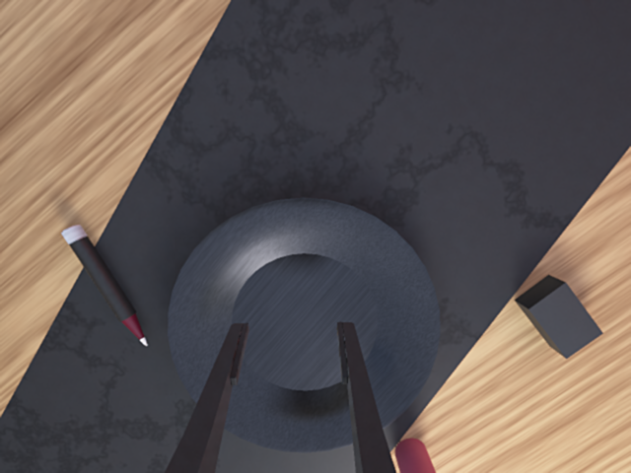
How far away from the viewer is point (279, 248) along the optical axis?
26.6 centimetres

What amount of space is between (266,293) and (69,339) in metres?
0.16

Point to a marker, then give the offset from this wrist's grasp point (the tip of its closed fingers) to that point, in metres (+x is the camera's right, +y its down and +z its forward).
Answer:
(104, 279), offset (-0.145, -0.009, 0.102)

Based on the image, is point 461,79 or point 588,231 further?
point 588,231

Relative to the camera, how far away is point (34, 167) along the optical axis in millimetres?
261

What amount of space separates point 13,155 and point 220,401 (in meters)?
0.26

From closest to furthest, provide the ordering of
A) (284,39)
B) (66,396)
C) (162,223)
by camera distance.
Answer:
(284,39)
(162,223)
(66,396)

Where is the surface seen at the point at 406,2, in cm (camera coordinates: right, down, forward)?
(6.1, -15.8, 24.3)

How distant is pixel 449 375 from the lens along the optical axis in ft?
0.96

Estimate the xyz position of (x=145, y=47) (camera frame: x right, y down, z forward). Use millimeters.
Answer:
(-117, -129, 247)

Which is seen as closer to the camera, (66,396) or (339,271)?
(339,271)

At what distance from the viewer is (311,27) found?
0.803ft

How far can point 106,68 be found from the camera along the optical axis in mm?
249

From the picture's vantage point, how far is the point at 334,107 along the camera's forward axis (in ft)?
0.83

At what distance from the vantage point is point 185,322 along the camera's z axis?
0.27 meters

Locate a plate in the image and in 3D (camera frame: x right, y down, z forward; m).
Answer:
(297, 314), at (-0.014, 0.061, 0.279)

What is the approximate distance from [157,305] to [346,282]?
0.15 meters

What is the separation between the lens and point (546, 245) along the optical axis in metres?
0.27

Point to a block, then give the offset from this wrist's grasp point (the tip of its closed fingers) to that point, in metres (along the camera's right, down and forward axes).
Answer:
[558, 315], offset (0.188, 0.018, 0.102)

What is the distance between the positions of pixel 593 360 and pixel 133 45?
422mm
